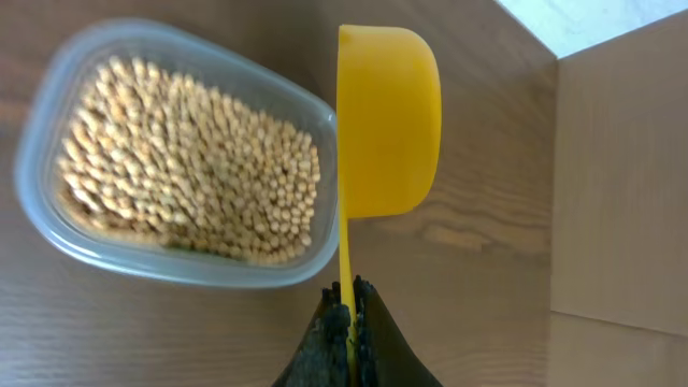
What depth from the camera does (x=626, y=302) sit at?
459 millimetres

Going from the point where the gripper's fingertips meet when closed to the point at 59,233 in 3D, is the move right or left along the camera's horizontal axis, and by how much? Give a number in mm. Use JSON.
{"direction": "left", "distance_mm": 116}

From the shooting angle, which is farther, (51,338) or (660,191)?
(660,191)

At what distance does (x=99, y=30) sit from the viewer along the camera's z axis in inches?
6.12

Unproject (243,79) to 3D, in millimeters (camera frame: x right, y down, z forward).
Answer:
(-55, -64, 198)

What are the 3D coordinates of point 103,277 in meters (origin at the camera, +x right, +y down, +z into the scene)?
(-0.144, 0.052, 0.209)

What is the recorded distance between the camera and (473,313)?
0.403 metres

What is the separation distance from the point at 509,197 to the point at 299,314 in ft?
1.086

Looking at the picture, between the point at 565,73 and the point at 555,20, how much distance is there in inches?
3.52

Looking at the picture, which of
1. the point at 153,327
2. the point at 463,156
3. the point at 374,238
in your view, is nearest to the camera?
the point at 153,327

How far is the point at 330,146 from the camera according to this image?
0.233m

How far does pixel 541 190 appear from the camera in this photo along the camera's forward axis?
51.5cm

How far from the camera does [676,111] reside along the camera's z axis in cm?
45.6

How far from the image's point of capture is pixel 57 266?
19.8 cm

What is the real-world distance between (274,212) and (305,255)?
1.31 inches

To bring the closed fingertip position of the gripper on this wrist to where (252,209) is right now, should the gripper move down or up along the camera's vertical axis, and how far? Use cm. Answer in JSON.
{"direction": "up", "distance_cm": 2.4}

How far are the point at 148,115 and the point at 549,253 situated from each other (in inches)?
21.54

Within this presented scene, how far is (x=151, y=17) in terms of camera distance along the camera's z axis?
9.27 inches

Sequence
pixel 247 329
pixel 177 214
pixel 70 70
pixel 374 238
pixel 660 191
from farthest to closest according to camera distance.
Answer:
pixel 660 191, pixel 374 238, pixel 247 329, pixel 177 214, pixel 70 70

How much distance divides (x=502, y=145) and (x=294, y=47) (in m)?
0.314

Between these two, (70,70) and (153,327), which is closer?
(70,70)

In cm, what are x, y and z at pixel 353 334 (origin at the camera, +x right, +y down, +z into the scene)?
(0.3, 3.0, 7.4)

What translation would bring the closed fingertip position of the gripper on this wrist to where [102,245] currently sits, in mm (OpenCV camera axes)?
(-107, -11, 62)

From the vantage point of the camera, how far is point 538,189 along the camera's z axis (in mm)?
511

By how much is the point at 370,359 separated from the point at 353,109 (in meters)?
0.070

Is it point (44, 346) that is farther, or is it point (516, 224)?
point (516, 224)

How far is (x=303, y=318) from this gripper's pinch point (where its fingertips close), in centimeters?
20.1
